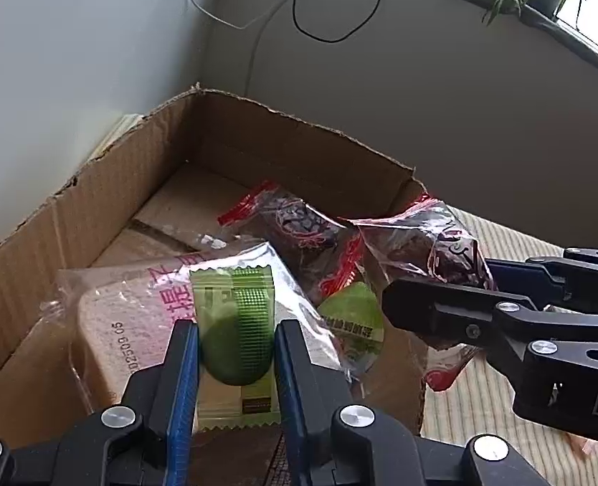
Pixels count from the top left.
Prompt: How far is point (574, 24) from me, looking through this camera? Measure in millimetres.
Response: about 612 millimetres

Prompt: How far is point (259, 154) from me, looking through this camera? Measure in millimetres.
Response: about 301 millimetres

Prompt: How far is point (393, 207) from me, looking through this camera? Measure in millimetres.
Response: about 295 millimetres

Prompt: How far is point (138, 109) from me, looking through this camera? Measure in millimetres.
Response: about 399 millimetres

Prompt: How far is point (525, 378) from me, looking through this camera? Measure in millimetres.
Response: about 89 millimetres

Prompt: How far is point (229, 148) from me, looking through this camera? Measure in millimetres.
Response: about 301 millimetres

